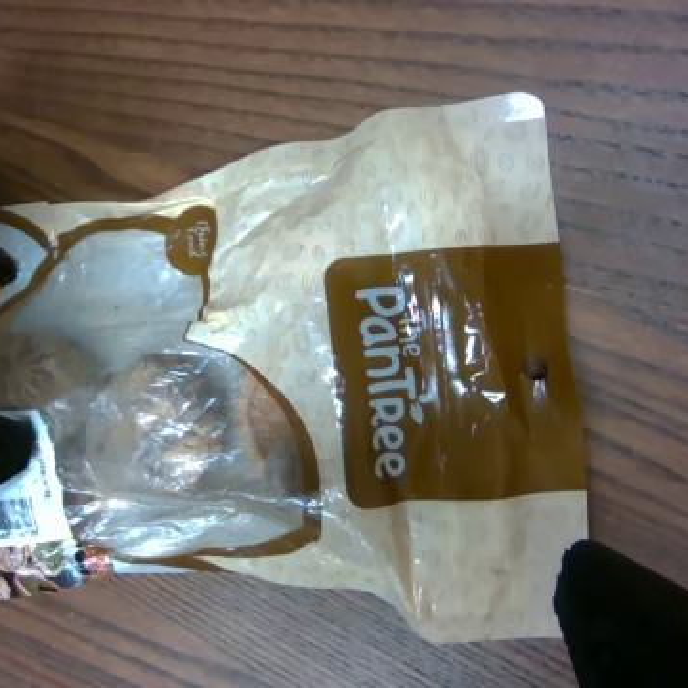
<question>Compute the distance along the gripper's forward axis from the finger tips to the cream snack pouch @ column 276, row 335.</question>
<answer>Around 10.6 cm.</answer>
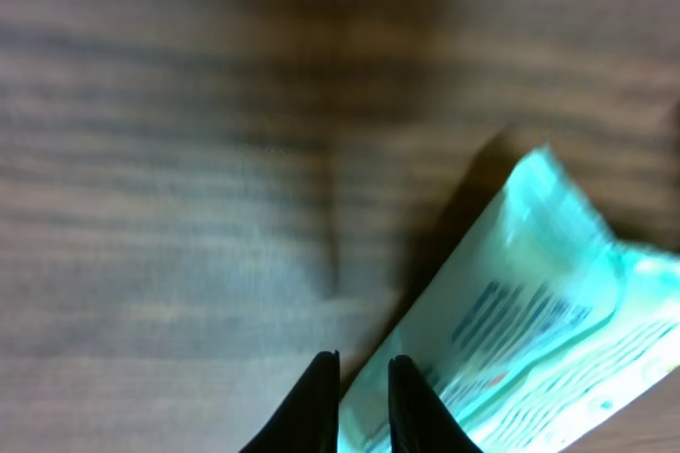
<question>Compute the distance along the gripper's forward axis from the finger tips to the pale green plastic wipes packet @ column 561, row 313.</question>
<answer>Around 1.3 cm.</answer>
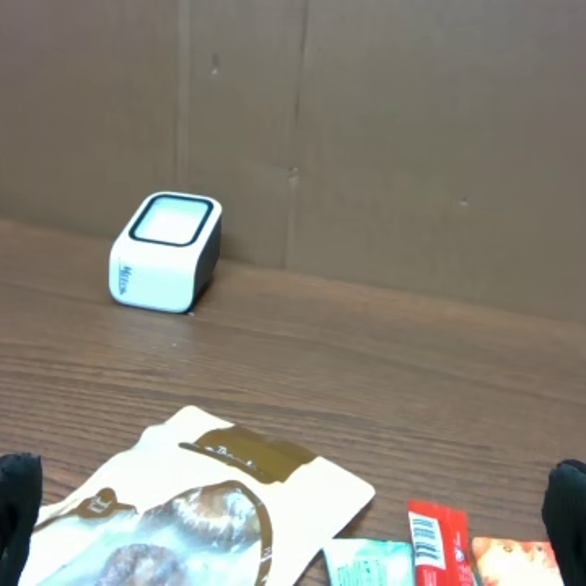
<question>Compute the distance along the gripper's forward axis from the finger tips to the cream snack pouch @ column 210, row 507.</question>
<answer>Around 13.7 cm.</answer>
